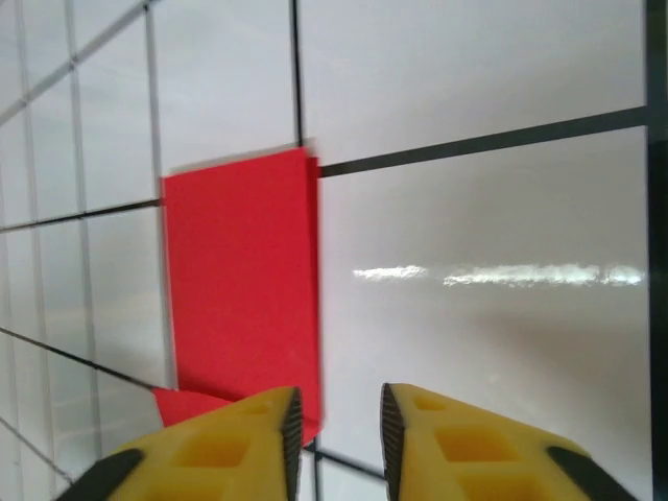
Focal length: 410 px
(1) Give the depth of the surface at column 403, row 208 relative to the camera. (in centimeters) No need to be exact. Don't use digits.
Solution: Twelve centimetres
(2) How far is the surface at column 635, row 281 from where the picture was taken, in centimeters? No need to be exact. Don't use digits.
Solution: Nine centimetres
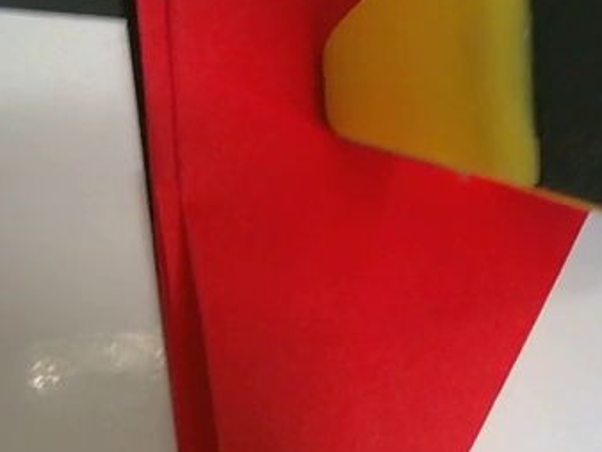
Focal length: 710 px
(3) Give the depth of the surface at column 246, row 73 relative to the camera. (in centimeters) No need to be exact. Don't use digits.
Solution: Eleven centimetres
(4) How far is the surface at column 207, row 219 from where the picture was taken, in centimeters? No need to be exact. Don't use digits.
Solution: Ten centimetres
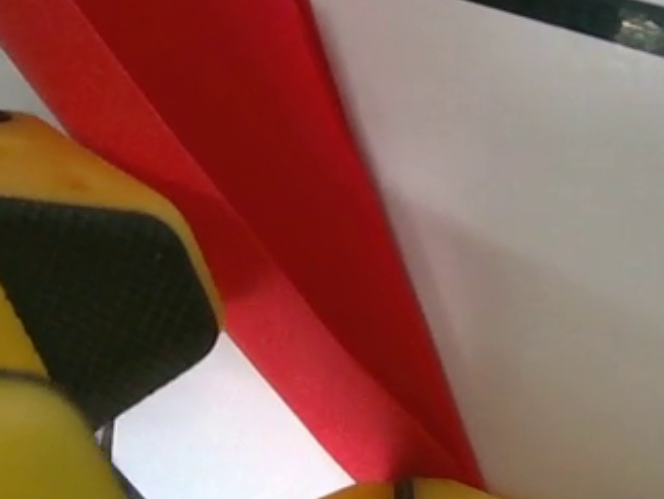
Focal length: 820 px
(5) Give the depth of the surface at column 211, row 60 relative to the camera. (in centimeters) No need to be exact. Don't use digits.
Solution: Nine centimetres
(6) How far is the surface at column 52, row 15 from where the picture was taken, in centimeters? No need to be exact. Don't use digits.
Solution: Nine centimetres
